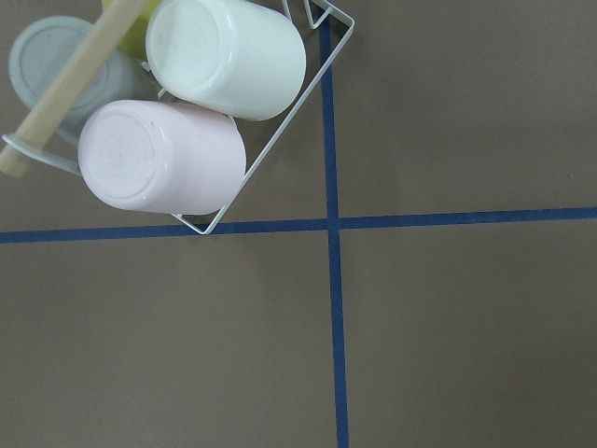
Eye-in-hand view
**Question:** please estimate depth for point [246, 69]
A rough figure will do.
**Answer:** 24 cm or so.

**Question:** Report the point-to-point distance between point [100, 343] and point [513, 232]. A rough figure will do.
**Answer:** Approximately 37 cm.

**Question:** How far from the camera would you say point [114, 74] is? A rough figure will do.
**Answer:** I'd estimate 24 cm.

**Question:** how far is it point [445, 386] to point [246, 69]
A rough figure will do.
**Answer:** Around 30 cm.

**Question:** From the camera, how far is point [100, 343]? A rough figure will do.
**Answer:** 38 cm, roughly.

